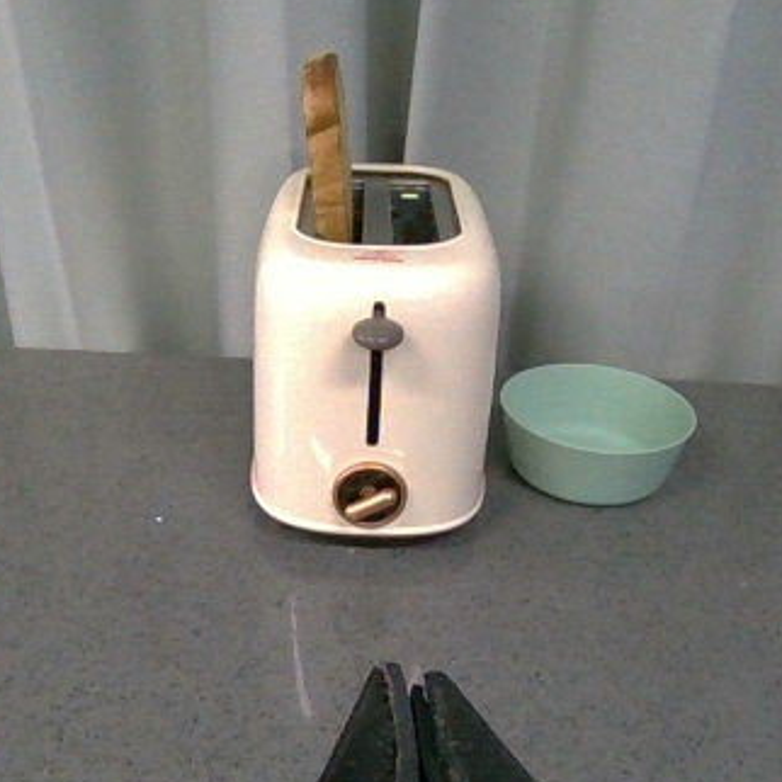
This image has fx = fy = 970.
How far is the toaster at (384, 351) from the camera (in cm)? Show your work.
Actual span: about 12.2 cm
Edge pixels: (256, 349), (494, 354)
Span in pixels = sqrt((494 - 256)^2 + (354 - 349)^2) = 238 px
Depth = focal length * actual span / span in pixels = 970 * 12.2 / 238 = 49.7 cm
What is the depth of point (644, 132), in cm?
65.1
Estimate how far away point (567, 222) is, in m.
0.70
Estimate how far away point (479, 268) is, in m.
0.48
